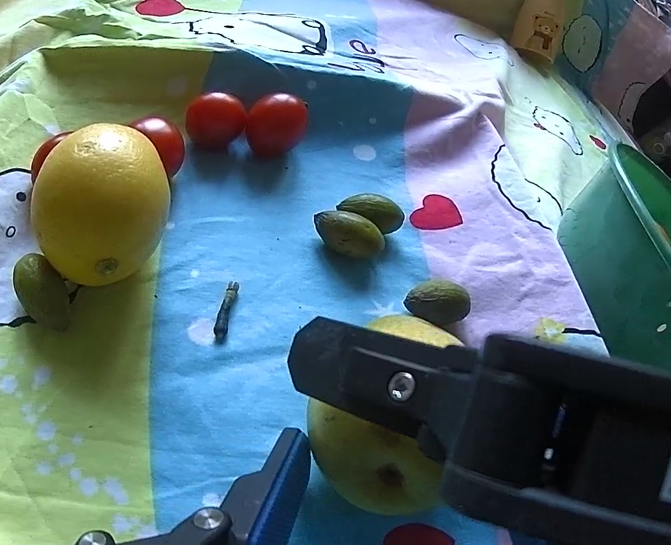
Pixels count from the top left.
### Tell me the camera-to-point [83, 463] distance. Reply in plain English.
Somewhere near 10.2 cm.

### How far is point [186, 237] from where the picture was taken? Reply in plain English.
I'd say 16.3 cm.

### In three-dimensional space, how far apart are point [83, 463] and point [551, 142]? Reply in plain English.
Best guess: 39.4 cm.

